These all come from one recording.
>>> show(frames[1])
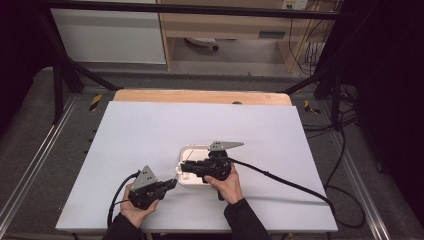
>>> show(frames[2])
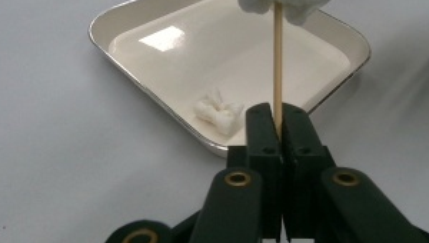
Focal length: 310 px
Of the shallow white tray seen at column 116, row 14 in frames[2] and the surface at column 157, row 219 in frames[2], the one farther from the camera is the shallow white tray seen at column 116, row 14 in frames[2].
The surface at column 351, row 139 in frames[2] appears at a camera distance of 0.18 metres.
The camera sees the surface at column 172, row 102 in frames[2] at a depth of 0.19 metres.
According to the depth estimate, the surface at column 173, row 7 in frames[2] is 0.25 metres from the camera.
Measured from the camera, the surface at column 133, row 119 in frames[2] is 0.18 metres away.
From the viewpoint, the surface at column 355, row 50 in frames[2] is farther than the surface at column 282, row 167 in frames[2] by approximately 0.14 metres.
